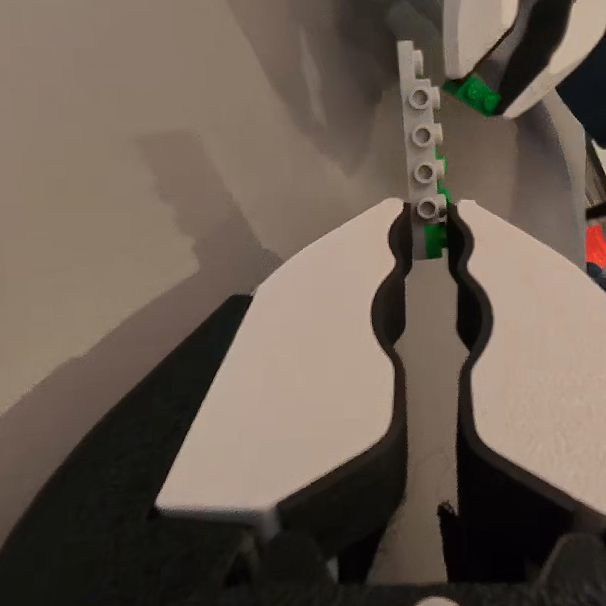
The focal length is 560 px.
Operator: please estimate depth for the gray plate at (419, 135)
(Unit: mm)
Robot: The camera is 117mm from the gray plate at (419, 135).
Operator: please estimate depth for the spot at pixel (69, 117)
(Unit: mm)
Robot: The camera is 119mm from the spot at pixel (69, 117).
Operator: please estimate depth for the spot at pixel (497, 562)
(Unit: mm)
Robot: The camera is 173mm from the spot at pixel (497, 562).
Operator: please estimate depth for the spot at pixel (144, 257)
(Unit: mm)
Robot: The camera is 124mm from the spot at pixel (144, 257).
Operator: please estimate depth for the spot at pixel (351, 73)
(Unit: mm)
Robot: The camera is 206mm from the spot at pixel (351, 73).
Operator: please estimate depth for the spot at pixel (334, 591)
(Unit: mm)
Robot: The camera is 56mm from the spot at pixel (334, 591).
